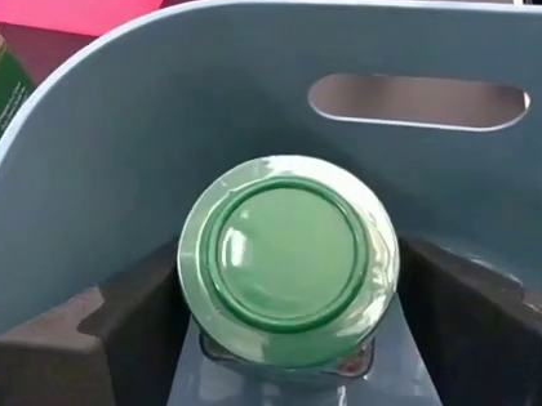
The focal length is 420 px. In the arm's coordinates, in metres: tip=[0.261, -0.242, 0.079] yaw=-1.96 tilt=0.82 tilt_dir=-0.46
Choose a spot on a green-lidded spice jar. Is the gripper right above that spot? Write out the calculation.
Green-lidded spice jar: pixel (285, 258)
Where the gripper would land: (296, 250)
Gap right in the picture ~ -0.006 m
Gap up in the picture ~ -0.009 m
Picture right, in the arm's axes = (cos(yaw), sin(yaw)) = (cos(-1.96), sin(-1.96)) = (-0.379, -0.925)
Picture up, in the arm's axes = (-sin(yaw), cos(yaw)) = (0.925, -0.379)
Move = gap right * picture right + gap up * picture up = -0.006 * (-0.379, -0.925) + (-0.009) * (0.925, -0.379) = (-0.006, 0.009) m
New position = tip + move = (0.261, -0.242) + (-0.006, 0.009) = (0.255, -0.233) m
Length of the move = sqrt((-0.006)**2 + 0.009**2) = 0.011 m
Lined up (within 0.02 m)? 0.011 < 0.02, so yes
